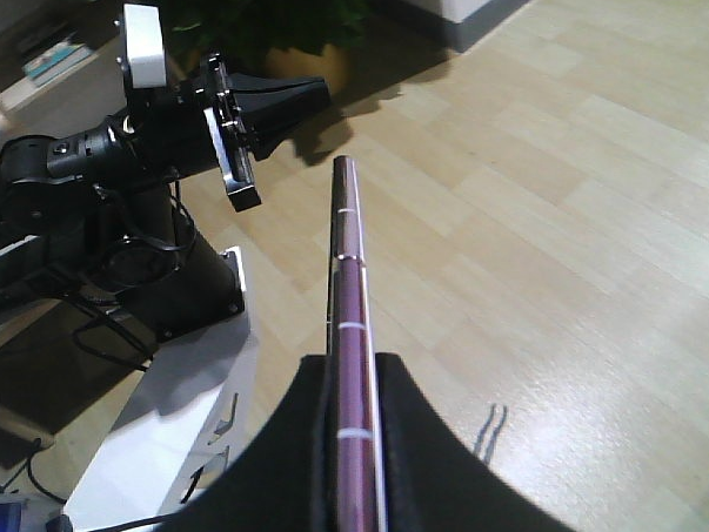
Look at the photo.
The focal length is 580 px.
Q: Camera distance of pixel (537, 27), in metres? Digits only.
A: 1.89
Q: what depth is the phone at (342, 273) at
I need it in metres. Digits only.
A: 0.12
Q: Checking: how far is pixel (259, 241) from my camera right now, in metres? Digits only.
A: 1.70
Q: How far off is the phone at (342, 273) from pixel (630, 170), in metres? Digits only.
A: 1.56
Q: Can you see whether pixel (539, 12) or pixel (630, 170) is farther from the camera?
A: pixel (539, 12)
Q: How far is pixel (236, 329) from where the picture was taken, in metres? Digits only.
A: 0.56
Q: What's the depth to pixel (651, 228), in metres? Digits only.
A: 1.39
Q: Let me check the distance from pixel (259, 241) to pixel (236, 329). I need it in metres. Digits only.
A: 1.16
